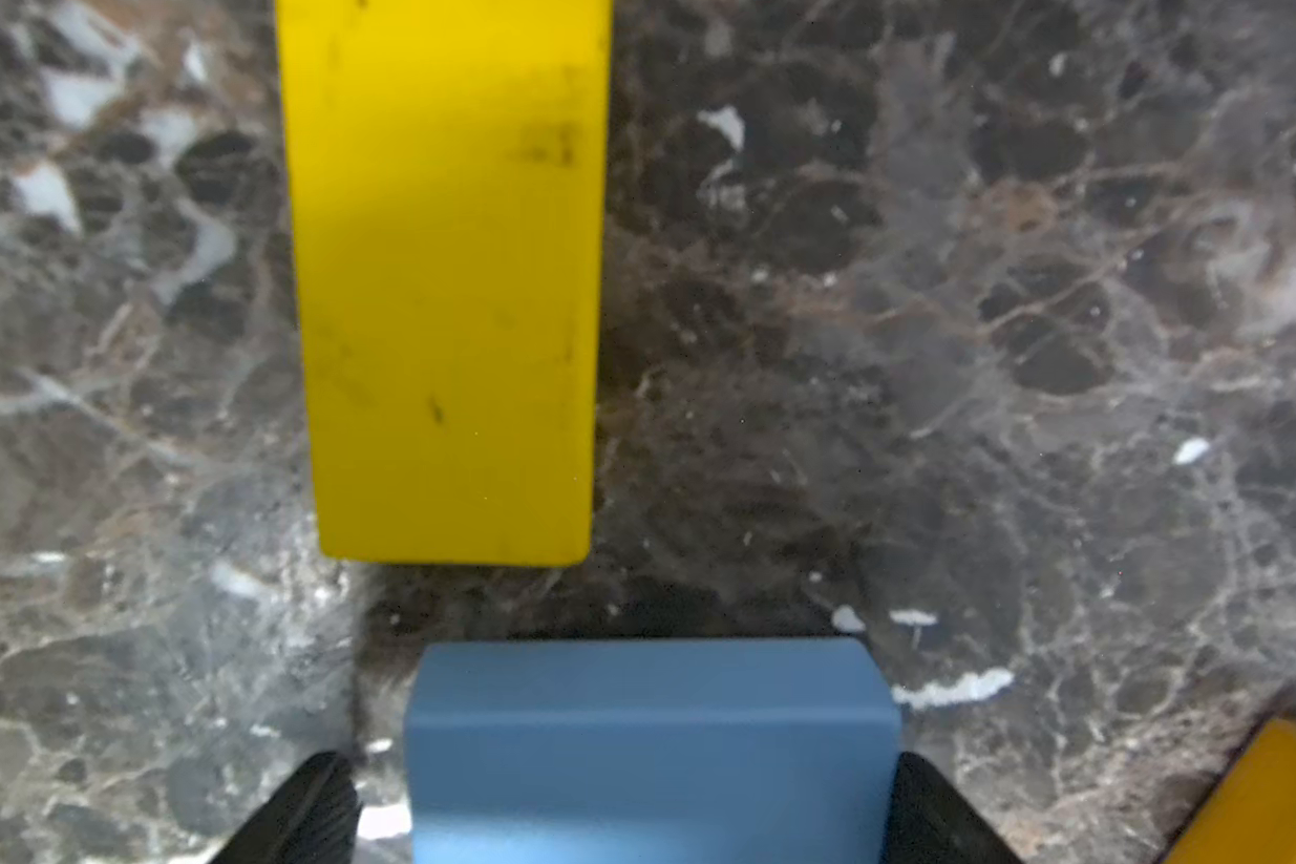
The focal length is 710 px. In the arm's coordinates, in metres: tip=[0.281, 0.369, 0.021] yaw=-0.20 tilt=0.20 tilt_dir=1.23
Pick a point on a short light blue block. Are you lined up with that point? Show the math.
Short light blue block: at (651, 774)
Spot straight below the gripper: (616, 772)
Gap right in the picture ≈ 0.003 m
Gap up in the picture ≈ 0.013 m
Picture right, in the arm's axes = (cos(yaw), sin(yaw)) = (cos(-0.20), sin(-0.20)) = (0.980, -0.199)
Picture up, in the arm's axes = (-sin(yaw), cos(yaw)) = (0.199, 0.980)
Move = gap right × picture right + gap up × picture up = 0.003 × (0.980, -0.199) + 0.013 × (0.199, 0.980) = (0.006, 0.012) m
New position = tip + move = (0.281, 0.369) + (0.006, 0.012) = (0.287, 0.381) m
Length of the move = √(0.006² + 0.012²) = 0.013 m
Lined up (within 0.02 m)? 0.013 < 0.02, so yes
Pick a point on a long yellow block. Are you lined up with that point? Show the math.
Long yellow block: at (444, 142)
Spot straight below the gripper: (616, 772)
Gap right in the picture ≈ -0.017 m
Gap up in the picture ≈ 0.075 m
Picture right, in the arm's axes = (cos(yaw), sin(yaw)) = (cos(-0.20), sin(-0.20)) = (0.980, -0.199)
Picture up, in the arm's axes = (-sin(yaw), cos(yaw)) = (0.199, 0.980)
Move = gap right × picture right + gap up × picture up = -0.017 × (0.980, -0.199) + 0.075 × (0.199, 0.980) = (-0.002, 0.077) m
New position = tip + move = (0.281, 0.369) + (-0.002, 0.077) = (0.279, 0.446) m
Length of the move = √((-0.002)² + 0.077²) = 0.077 m
Lined up (within 0.02 m)? 0.077 ≥ 0.02, so no
